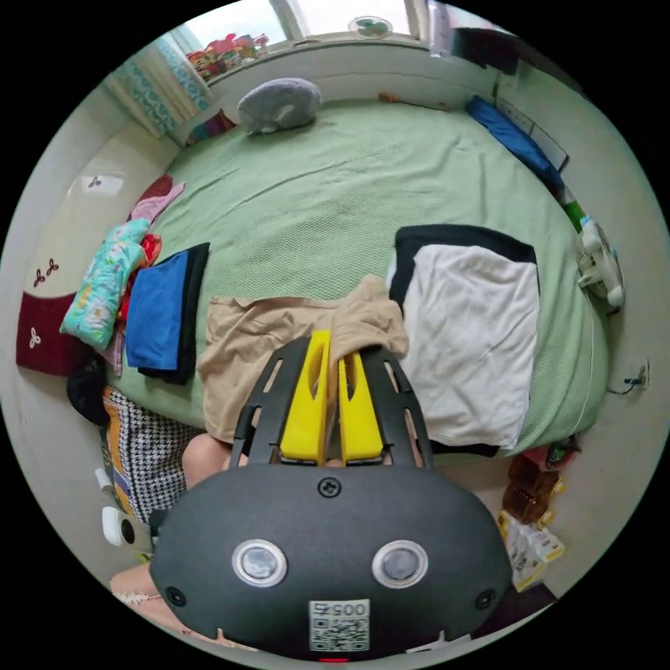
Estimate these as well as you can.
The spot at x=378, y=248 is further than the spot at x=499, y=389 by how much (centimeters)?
17.5 cm
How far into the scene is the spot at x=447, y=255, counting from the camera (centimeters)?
27.5 cm
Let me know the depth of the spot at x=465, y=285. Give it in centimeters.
26.7 cm
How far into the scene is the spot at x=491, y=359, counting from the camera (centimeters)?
25.8 cm
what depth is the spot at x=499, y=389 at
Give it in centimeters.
25.7 cm
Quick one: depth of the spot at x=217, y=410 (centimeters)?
43.5 cm
